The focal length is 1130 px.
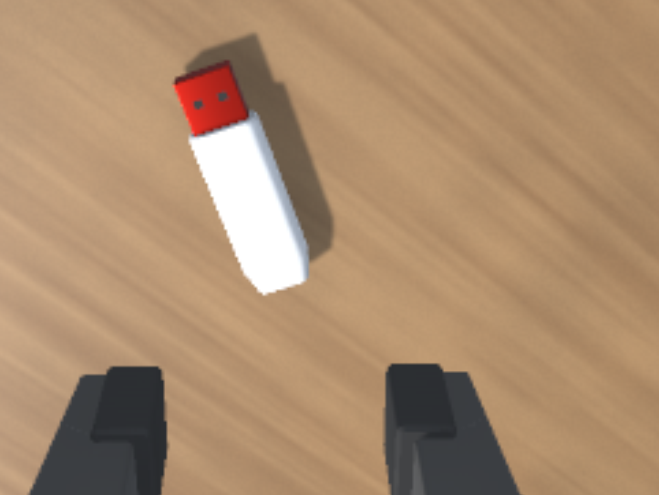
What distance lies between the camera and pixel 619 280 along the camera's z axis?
0.259 metres

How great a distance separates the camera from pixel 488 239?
253 millimetres

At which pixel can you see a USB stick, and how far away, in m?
(244, 179), 0.236 m

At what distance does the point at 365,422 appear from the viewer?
0.274 metres

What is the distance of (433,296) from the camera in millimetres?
259

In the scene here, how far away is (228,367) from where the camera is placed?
0.266 meters

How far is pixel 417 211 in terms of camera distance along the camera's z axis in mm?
249

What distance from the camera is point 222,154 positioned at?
233 mm
